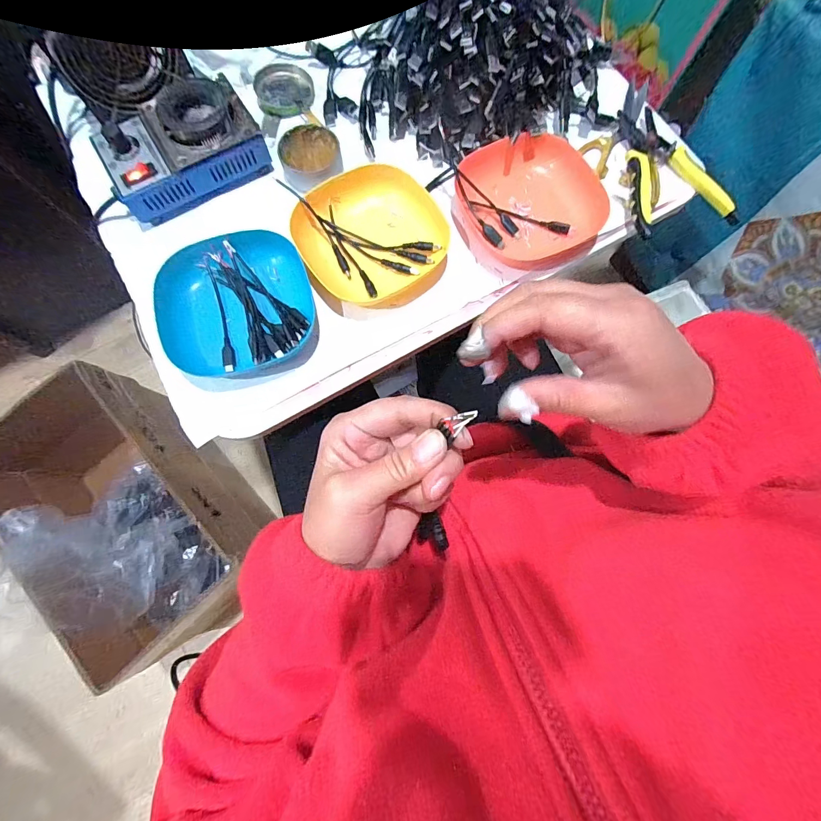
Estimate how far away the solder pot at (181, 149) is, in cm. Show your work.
Edges: (113, 193), (258, 124)
Real span: about 16.2 cm
Span in pixels = sqrt((258 - 113)^2 + (193 - 124)^2) = 161 px
Focal length: about 390 px
Depth = focal length * real span / span in pixels = 390 * 16.2 / 161 = 39.2 cm
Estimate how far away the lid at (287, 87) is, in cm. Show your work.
Edges: (254, 90), (314, 90)
Real span: about 7.0 cm
Span in pixels = 314 - 254 = 60 px
Depth = focal length * real span / span in pixels = 390 * 7.0 / 60 = 45.5 cm
